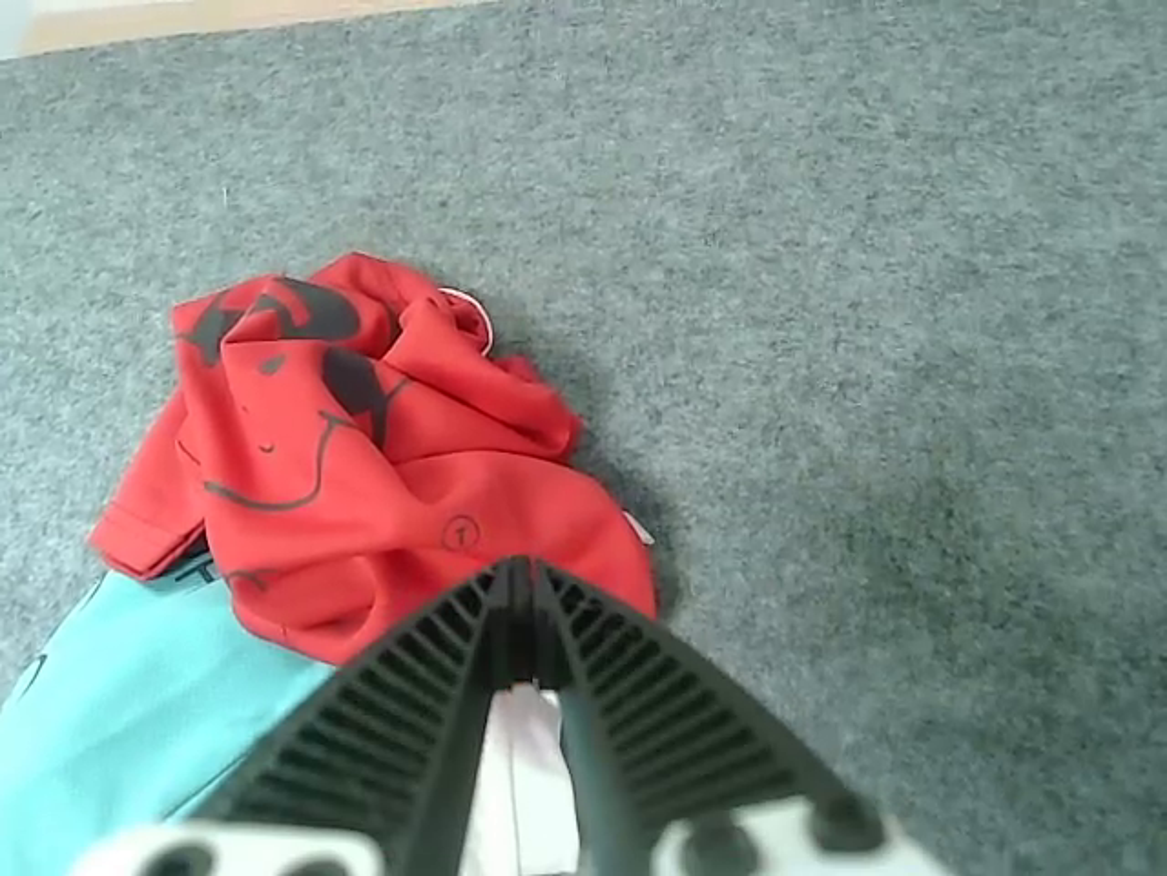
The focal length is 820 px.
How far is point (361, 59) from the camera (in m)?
0.42
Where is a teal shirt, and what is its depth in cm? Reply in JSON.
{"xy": [148, 694], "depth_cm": 24.5}
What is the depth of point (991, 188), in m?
0.33
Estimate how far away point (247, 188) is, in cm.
40.3
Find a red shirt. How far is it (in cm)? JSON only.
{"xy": [358, 460], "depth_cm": 22.9}
